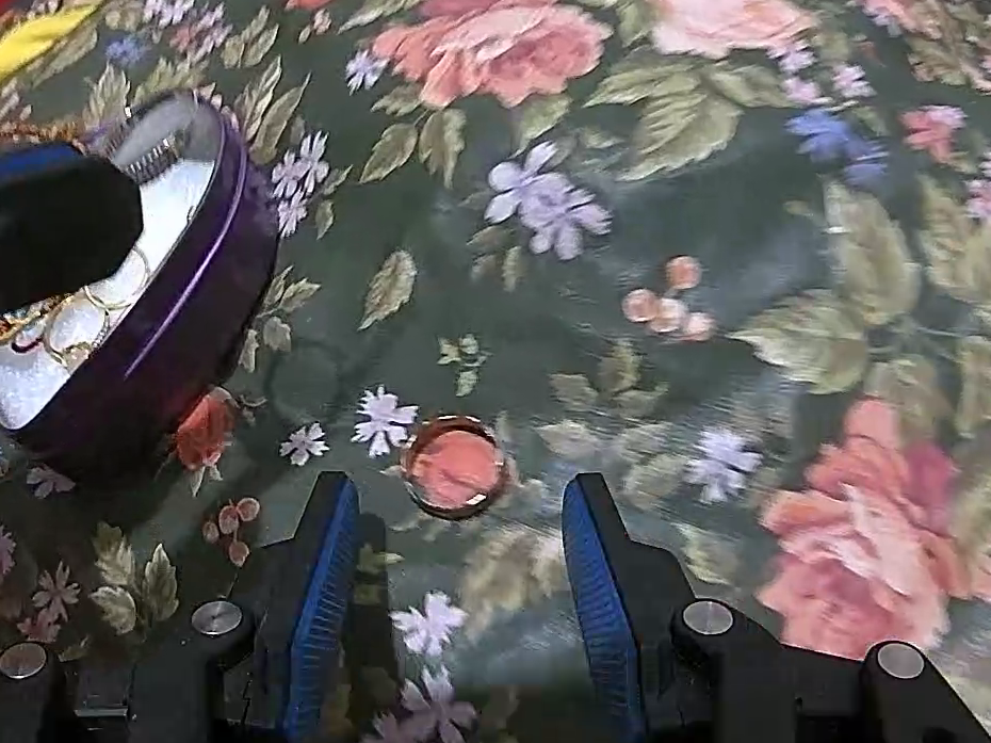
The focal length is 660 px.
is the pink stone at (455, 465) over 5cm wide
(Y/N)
N
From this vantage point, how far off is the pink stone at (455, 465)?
13.8cm
